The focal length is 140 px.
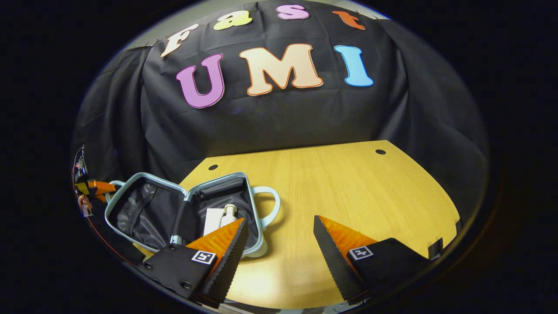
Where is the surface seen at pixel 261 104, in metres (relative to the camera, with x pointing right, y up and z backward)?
(-0.085, 0.316, -0.615)

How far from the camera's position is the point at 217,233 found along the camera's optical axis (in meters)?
0.106

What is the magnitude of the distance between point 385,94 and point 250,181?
895mm

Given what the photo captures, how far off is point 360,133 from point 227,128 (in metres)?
0.737

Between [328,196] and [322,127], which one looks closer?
[328,196]

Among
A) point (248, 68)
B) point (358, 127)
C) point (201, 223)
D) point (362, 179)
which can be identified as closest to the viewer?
point (201, 223)

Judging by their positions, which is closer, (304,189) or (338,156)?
(304,189)

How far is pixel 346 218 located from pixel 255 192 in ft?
0.936

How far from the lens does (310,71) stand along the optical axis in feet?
1.706

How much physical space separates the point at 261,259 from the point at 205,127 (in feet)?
2.430

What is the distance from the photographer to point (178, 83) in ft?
1.640

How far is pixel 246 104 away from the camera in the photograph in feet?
2.009

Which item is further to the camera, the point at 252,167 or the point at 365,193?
the point at 252,167

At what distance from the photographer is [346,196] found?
1.288ft

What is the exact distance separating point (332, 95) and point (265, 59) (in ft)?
1.268

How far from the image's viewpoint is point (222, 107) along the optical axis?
61.7 centimetres

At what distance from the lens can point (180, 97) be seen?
55.1 cm

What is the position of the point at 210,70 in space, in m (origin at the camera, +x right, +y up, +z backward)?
(-0.337, 0.508, -0.474)

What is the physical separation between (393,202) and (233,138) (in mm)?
793

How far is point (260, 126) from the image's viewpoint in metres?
0.684

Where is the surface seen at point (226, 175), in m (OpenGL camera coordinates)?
(-0.188, -0.058, -0.475)

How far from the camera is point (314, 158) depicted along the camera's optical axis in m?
0.636

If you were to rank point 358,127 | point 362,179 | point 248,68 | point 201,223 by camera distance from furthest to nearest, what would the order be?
point 358,127
point 248,68
point 362,179
point 201,223
